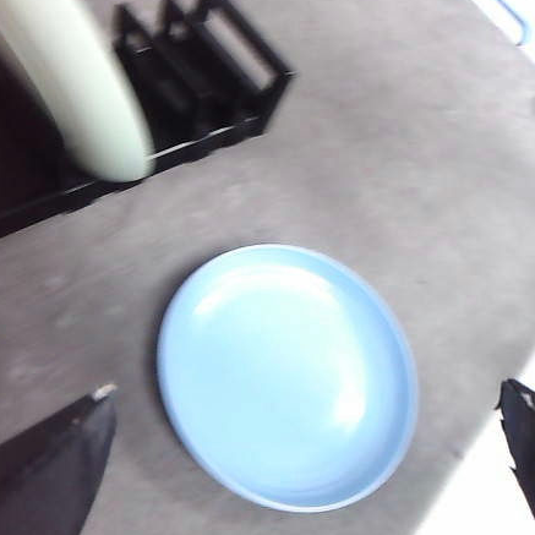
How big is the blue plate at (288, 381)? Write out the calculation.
Real size: about 19.5 cm
Edges: (287, 246), (287, 509)
Size in the image = 509 - 246 = 263 px
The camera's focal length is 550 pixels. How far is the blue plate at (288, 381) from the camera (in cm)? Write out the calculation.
Distance from the camera = focal length * real size / size in the image = 550 * 19.5 / 263 = 40.8 cm
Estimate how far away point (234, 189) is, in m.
0.50
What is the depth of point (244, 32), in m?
0.49
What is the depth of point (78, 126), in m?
0.32
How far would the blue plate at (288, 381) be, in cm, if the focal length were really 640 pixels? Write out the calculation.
Distance from the camera = focal length * real size / size in the image = 640 * 19.5 / 263 = 47.5 cm
